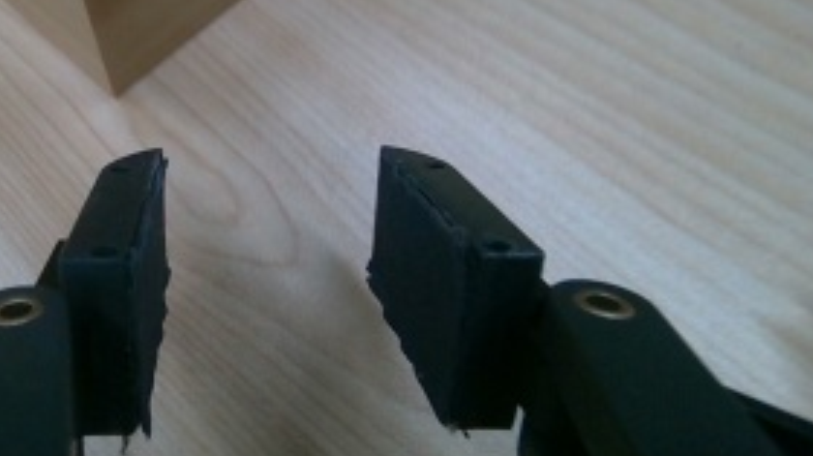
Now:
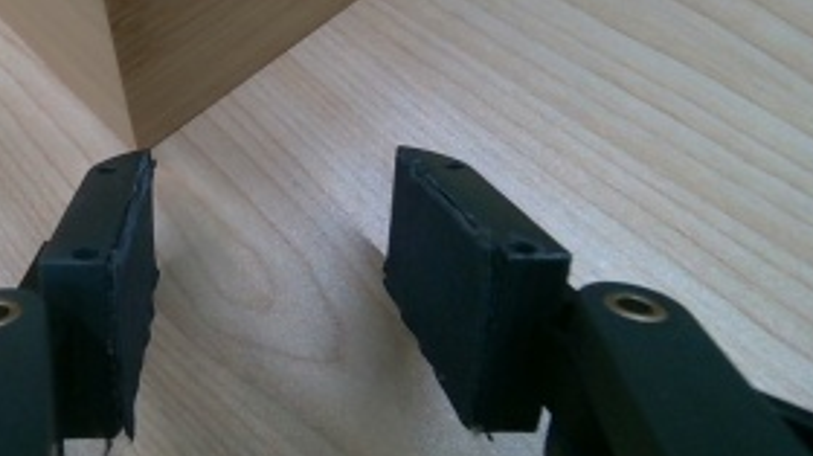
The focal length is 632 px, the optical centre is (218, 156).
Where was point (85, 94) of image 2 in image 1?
[63, 44]
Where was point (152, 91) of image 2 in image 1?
[121, 37]
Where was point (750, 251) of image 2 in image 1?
[656, 151]
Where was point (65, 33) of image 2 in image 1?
out of view
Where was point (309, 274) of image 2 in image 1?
[270, 192]
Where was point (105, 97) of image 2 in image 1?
[80, 45]
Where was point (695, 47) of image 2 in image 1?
out of view
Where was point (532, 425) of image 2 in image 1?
on the gripper
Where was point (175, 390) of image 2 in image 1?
hidden
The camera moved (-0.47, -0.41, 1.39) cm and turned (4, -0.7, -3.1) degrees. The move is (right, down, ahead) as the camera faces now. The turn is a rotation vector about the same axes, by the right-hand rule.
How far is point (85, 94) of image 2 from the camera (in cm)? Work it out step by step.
In image 1: (63, 44)
Lens distortion: small
With the camera's turn undone = (63, 44) rotated by (-4, 0.7, 3.1) degrees = (78, 81)
Shift in y = 81 - 94 = -13 px
Pixels from centre = 81 - 156 = -75 px
Depth = (focal length × move down - pixels from centre × move ahead) / shift = (632 × (-0.41) - (-75) × 1.39) / (-13) = (-259.12 - (-104.25)) / (-13) = -154.87 / (-13) = 11.9 cm
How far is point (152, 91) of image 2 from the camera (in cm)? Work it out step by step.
In image 1: (121, 37)
Lens distortion: small
With the camera's turn undone = (121, 37) rotated by (-4, 0.7, 3.1) degrees = (135, 78)
Shift in x = 135 - 152 = -17 px
Pixels from centre = 135 - 218 = -83 px
Depth = (focal length × move right - pixels from centre × move ahead) / shift = (632 × (-0.47) - (-83) × 1.39) / (-17) = (-297.04 - (-115.37)) / (-17) = -181.67 / (-17) = 10.7 cm
